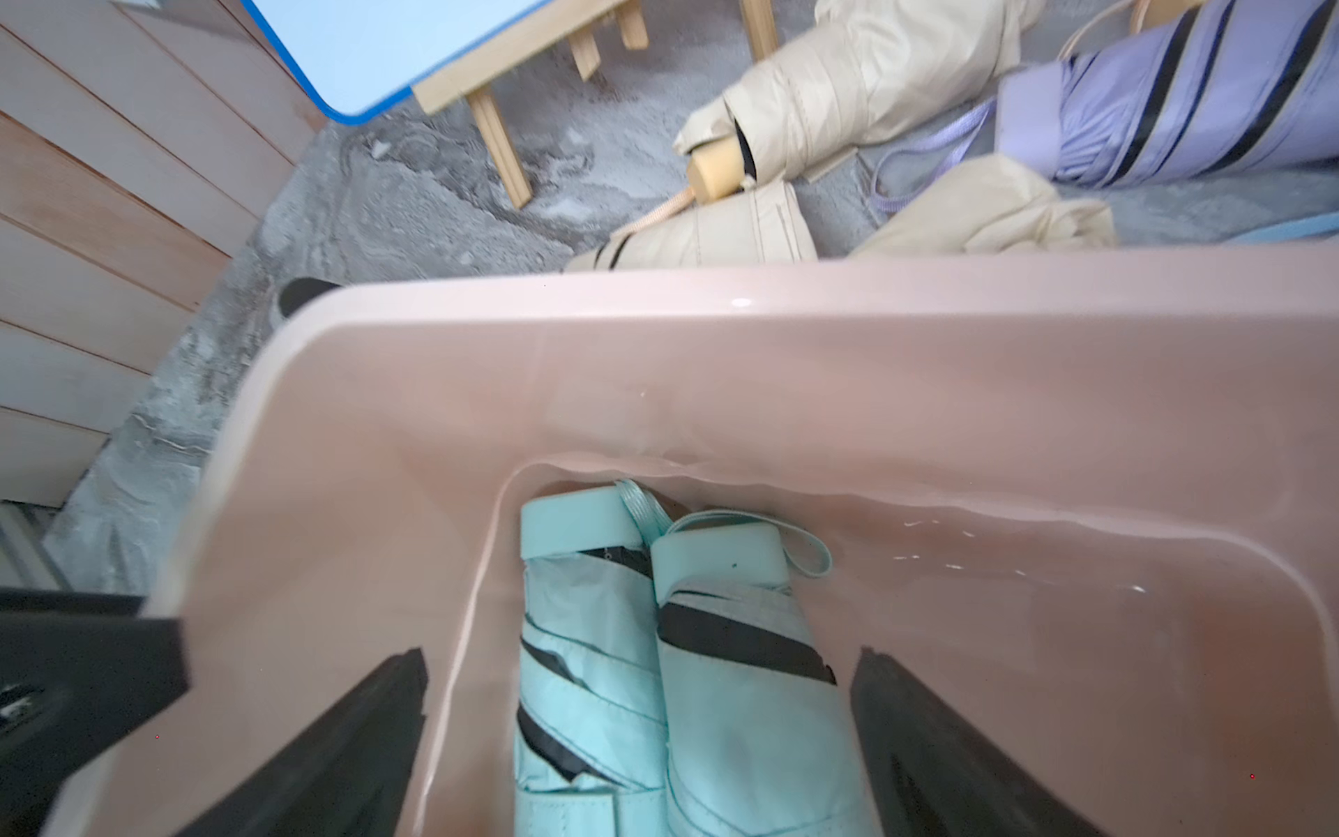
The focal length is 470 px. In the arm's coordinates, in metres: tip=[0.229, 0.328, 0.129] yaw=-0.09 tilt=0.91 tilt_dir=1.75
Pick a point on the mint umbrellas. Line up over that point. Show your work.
Mint umbrellas: pixel (738, 688)
Going straight down, the gripper lands at: (713, 659)
Gap right in the picture ≈ 0.008 m
Gap up in the picture ≈ -0.007 m
Picture right, in the arm's axes = (cos(yaw), sin(yaw)) = (cos(-0.09), sin(-0.09)) = (0.996, -0.090)
Picture up, in the arm's axes = (-sin(yaw), cos(yaw)) = (0.090, 0.996)
Move = gap right · picture right + gap up · picture up = 0.008 · (0.996, -0.090) + (-0.007) · (0.090, 0.996) = (0.007, -0.008) m
New position = tip + move = (0.229, 0.328) + (0.007, -0.008) = (0.236, 0.320) m
Length of the move = √(0.007² + (-0.008)²) = 0.011 m
Lined up to begin with (within 0.02 m)? 0.011 < 0.02, so yes
